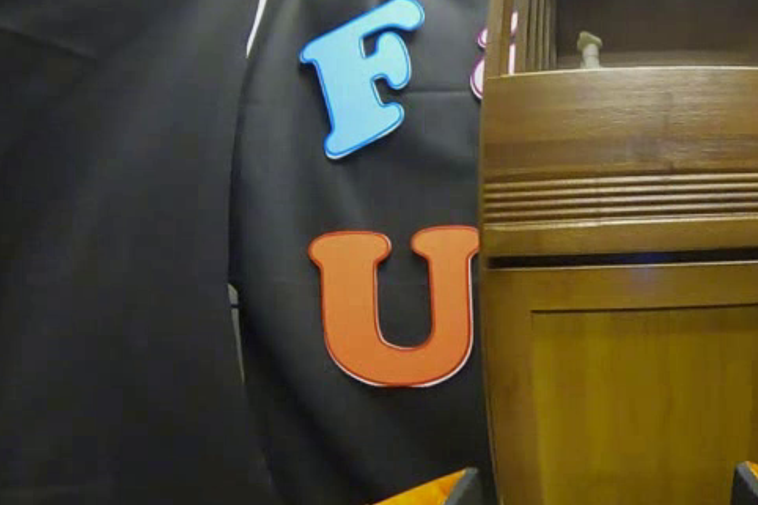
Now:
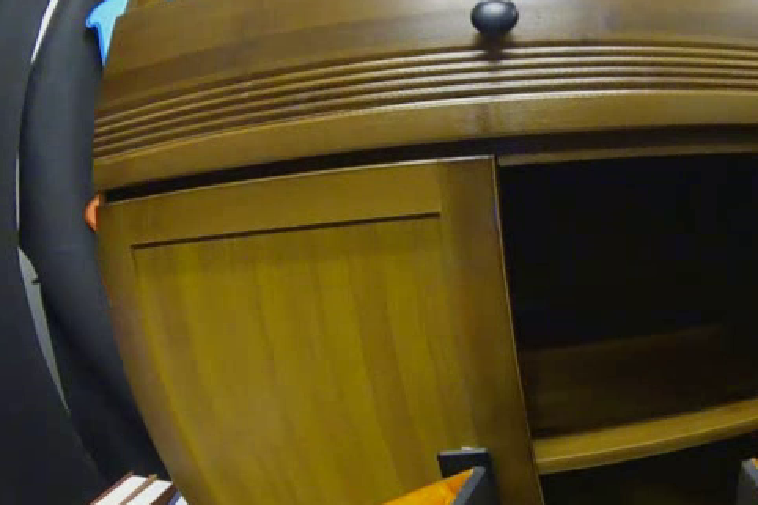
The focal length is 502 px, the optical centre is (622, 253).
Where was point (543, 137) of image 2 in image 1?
out of view
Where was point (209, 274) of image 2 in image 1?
[617, 342]
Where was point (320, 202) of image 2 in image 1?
[734, 287]
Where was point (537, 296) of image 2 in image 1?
out of view
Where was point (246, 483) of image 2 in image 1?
out of view
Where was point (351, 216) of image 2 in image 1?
out of view
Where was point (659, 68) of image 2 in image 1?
out of view
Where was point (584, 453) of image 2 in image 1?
out of view
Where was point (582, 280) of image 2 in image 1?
out of view
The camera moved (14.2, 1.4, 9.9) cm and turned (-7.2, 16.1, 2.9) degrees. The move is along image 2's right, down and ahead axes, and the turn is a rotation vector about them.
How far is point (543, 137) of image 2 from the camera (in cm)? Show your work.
Match in image 1: out of view, so can't triangulate
Depth ≈ 26.8 cm
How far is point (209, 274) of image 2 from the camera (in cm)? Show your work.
Match in image 1: (617, 342)
Lens distortion: too large to triangulate
Depth ≈ 21.3 cm
